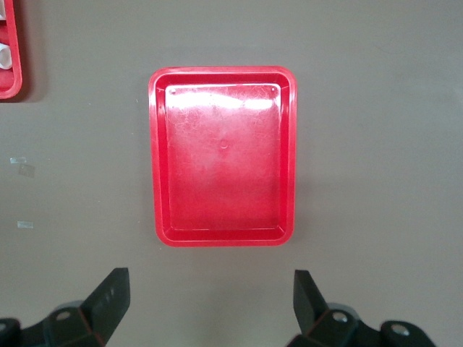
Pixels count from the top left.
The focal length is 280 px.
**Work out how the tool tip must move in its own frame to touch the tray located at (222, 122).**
Left by 6 mm, up by 115 mm and forward by 390 mm

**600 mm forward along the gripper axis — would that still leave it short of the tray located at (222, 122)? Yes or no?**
No

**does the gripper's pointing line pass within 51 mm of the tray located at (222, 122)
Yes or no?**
No

